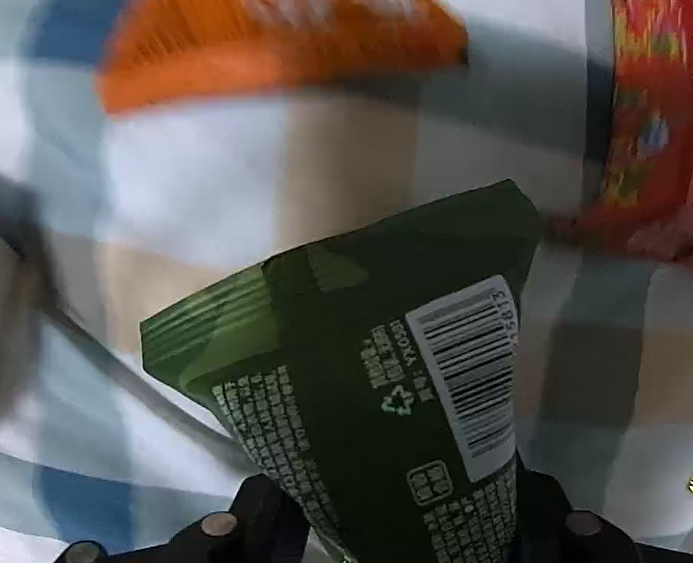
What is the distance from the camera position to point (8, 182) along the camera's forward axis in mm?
118

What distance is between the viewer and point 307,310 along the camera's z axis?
79 millimetres

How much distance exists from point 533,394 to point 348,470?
7.5 centimetres

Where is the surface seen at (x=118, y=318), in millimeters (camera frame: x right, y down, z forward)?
(-65, 10, 124)

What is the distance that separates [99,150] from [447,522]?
0.127 metres

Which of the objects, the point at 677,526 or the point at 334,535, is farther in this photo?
the point at 677,526

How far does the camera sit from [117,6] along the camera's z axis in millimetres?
113

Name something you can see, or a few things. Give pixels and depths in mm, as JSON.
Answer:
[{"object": "green snack packet", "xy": [385, 379], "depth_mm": 73}]

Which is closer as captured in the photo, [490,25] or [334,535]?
[334,535]

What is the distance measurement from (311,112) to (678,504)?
184mm

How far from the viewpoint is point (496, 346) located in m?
0.073

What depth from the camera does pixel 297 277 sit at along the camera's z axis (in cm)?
8.3

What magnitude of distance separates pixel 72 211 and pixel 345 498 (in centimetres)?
10.8

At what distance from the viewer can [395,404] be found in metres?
0.073

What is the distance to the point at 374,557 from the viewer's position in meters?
0.078

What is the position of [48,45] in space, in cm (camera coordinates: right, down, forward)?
(-9.5, -7.4, 11.3)

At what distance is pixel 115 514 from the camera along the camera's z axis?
12.8cm
